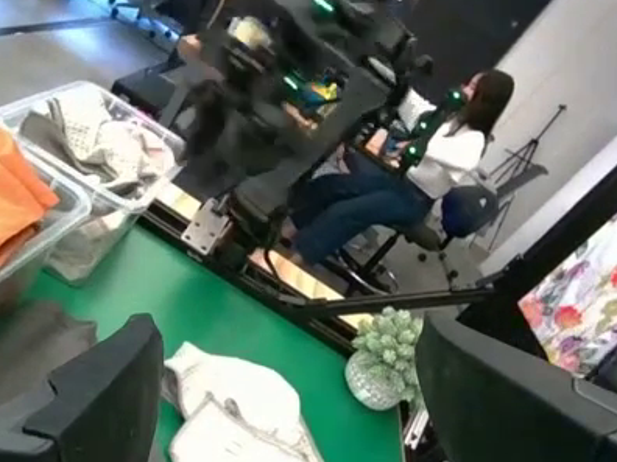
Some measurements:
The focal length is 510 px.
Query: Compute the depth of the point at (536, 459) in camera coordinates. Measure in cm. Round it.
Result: 7 cm.
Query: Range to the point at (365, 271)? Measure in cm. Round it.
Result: 318 cm.
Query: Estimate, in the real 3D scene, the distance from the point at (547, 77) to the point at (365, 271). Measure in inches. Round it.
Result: 90 in.
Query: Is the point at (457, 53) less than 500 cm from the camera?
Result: Yes.
